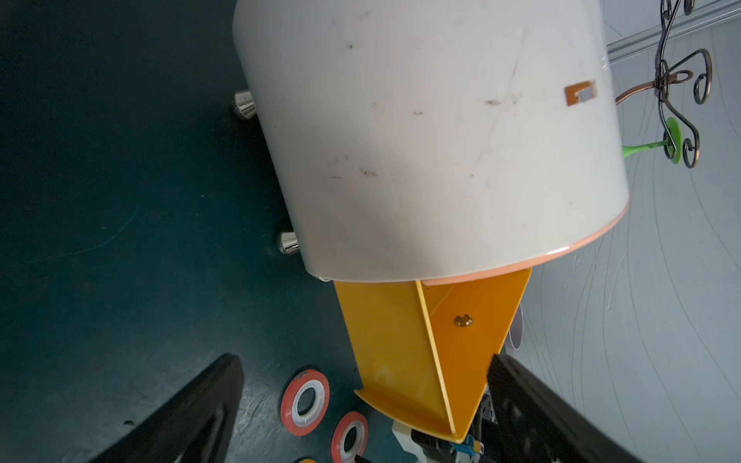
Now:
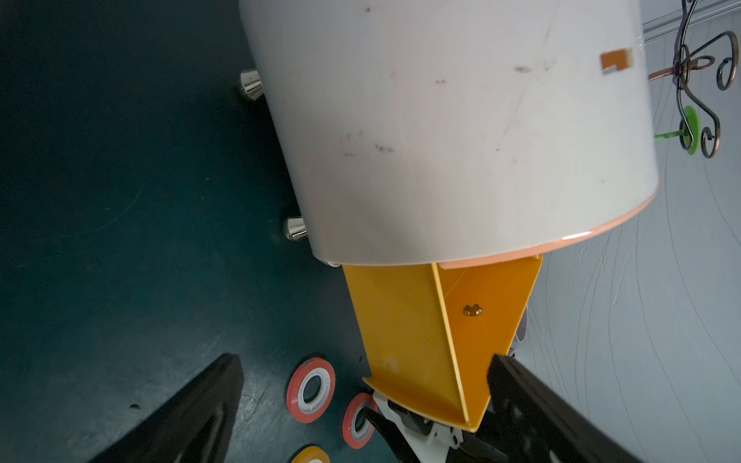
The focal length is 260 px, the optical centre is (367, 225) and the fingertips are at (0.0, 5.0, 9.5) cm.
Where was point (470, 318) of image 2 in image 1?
[460, 329]
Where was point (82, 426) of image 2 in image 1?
[76, 444]
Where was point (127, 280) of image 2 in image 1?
[123, 297]
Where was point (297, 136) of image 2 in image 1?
[288, 159]
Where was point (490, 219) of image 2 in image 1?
[468, 239]
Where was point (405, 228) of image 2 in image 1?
[389, 248]
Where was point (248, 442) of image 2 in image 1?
[242, 456]
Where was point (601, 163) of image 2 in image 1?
[569, 186]
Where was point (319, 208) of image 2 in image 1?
[310, 226]
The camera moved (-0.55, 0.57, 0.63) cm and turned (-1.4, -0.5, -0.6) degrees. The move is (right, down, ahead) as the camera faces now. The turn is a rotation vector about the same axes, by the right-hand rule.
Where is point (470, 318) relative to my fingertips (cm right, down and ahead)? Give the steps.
Match in image 1: (460, 329)
Lens distortion: small
Corrected for the turn = (460, 329) rotated by (1.4, 0.5, 0.6) degrees = (461, 323)
Parallax in x = 461 - 470 = -9 px, too small to triangulate
Depth ≈ 23.2 cm
Right of the camera ≈ 9.3 cm
Down from the camera ≈ 7.8 cm
Offset = (right, down, depth) - fingertips = (9.3, 7.8, 23.2) - (0.0, 5.0, 9.5) = (9.3, 2.8, 13.7) cm
Between the fingers? no
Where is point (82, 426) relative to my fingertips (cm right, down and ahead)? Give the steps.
Match in image 1: (76, 444)
Lens distortion: small
Corrected for the turn = (76, 444) rotated by (1.4, 0.5, 0.6) degrees = (85, 428)
Parallax in x = 85 - 82 = 3 px, too small to triangulate
Depth ≈ 15.2 cm
Right of the camera ≈ -16.7 cm
Down from the camera ≈ 11.1 cm
Offset = (right, down, depth) - fingertips = (-16.7, 11.1, 15.2) - (0.0, 5.0, 9.5) = (-16.7, 6.1, 5.7) cm
Between the fingers? no
